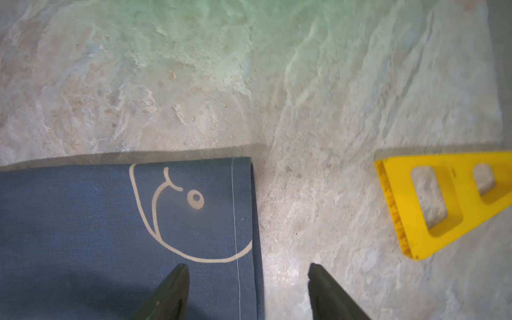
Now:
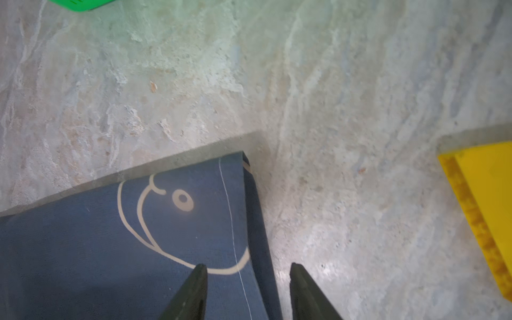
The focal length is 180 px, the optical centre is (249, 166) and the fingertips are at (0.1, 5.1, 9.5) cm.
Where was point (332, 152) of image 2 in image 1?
[311, 150]
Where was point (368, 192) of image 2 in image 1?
[332, 182]
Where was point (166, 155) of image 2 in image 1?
[176, 135]
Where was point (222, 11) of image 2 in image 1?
[241, 32]
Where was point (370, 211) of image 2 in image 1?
[331, 195]
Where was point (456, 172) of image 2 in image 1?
[383, 172]
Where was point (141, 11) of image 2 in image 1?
[169, 11]
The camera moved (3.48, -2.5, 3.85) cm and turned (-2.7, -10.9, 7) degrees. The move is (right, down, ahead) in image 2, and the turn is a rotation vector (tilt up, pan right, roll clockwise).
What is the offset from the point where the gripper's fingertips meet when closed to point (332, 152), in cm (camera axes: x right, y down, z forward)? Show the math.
Same point in image 1: (311, 150)
Lens distortion: small
With the camera's turn undone = (311, 150) rotated by (2.7, 10.9, -7) degrees = (350, 129)
Shift in y = 129 - 152 = -23 px
Pixels from centre = 129 - 166 = -37 px
Depth = (focal length * move down - pixels from centre * move ahead) / shift = (180 * (-2.5) - (-37) * 3.85) / (-23) = (-450 - (-142.45)) / (-23) = -307.55 / (-23) = 13.4 cm
Right of the camera = (x - centre x) * depth / focal length = (332 - 249) * 13.4 / 180 = 6.2 cm
Down from the camera = (y - centre y) * depth / focal length = (152 - 166) * 13.4 / 180 = -1.0 cm
From the fingertips = (right, down, depth) - fingertips = (6.2, -1.0, 13.4) - (0.1, 5.1, 9.5) = (6.1, -6.1, 3.9) cm
Between the fingers? no
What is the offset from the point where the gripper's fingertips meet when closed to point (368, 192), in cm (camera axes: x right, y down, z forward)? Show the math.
Same point in image 1: (332, 182)
Lens distortion: small
With the camera's turn undone = (332, 182) rotated by (2.7, 10.9, -7) degrees = (379, 161)
Shift in y = 161 - 192 = -31 px
Pixels from centre = 161 - 166 = -5 px
Depth = (focal length * move down - pixels from centre * move ahead) / shift = (180 * (-2.5) - (-5) * 3.85) / (-31) = (-450 - (-19.25)) / (-31) = -430.75 / (-31) = 13.9 cm
Right of the camera ≈ 9.3 cm
Down from the camera ≈ 1.9 cm
From the fingertips = (right, down, depth) - fingertips = (9.3, 1.9, 13.9) - (0.1, 5.1, 9.5) = (9.2, -3.2, 4.4) cm
Between the fingers? no
